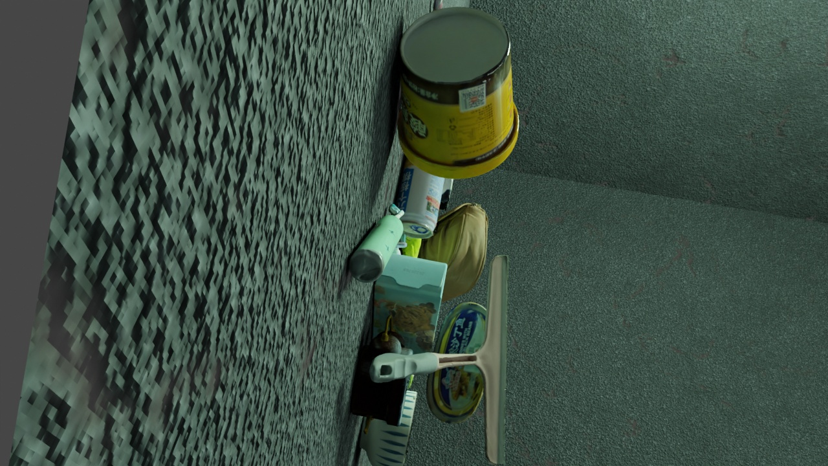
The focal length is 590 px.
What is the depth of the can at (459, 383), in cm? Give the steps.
Opposite edges: (459, 304), (453, 423)
Physical span across the line of sight ≈ 14.7 cm
Span in the image = √((459 - 453)² + (423 - 304)²) = 119 px
Depth = focal length × physical span / span in the image = 590 × 14.7 / 119 = 72.9 cm
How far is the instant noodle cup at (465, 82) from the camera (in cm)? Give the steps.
Opposite edges: (457, 7), (457, 178)
Physical span across the line of sight ≈ 15.6 cm
Span in the image = 178 - 7 = 171 px
Depth = focal length × physical span / span in the image = 590 × 15.6 / 171 = 53.8 cm
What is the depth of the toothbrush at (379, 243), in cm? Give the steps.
Opposite edges: (403, 211), (355, 279)
Physical span across the line of sight ≈ 7.5 cm
Span in the image = √((403 - 355)² + (279 - 211)²) = 83 px
Depth = focal length × physical span / span in the image = 590 × 7.5 / 83 = 53.3 cm
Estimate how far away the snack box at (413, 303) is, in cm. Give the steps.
Opposite edges: (429, 261), (413, 353)
Physical span across the line of sight ≈ 11.1 cm
Span in the image = √((429 - 413)² + (353 - 261)²) = 93 px
Depth = focal length × physical span / span in the image = 590 × 11.1 / 93 = 70.4 cm
